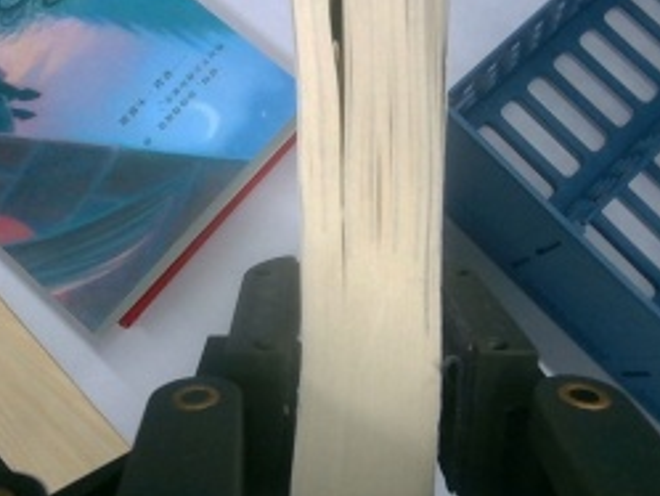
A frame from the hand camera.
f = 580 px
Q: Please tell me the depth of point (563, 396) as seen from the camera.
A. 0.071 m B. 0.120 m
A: A
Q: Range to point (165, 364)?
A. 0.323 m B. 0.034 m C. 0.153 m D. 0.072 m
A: A
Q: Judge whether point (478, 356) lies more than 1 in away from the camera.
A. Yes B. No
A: A
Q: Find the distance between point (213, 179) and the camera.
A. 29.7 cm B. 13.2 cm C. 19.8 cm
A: A
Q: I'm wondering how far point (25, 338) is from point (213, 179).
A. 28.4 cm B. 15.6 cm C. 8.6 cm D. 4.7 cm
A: B
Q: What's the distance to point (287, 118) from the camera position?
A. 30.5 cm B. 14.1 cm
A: A
